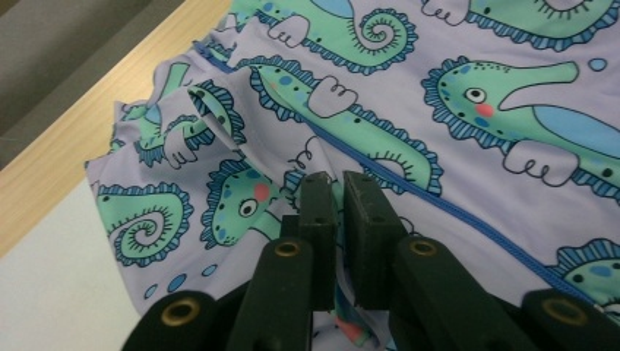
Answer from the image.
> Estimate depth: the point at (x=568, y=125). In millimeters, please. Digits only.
129
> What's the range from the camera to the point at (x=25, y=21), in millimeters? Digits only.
1661
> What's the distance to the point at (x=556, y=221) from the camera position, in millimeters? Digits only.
113
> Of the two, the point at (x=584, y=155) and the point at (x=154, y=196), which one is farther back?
point at (x=154, y=196)
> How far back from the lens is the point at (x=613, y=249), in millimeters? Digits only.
106
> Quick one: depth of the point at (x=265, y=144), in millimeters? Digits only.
152
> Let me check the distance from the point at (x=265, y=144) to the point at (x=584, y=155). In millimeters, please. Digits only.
129
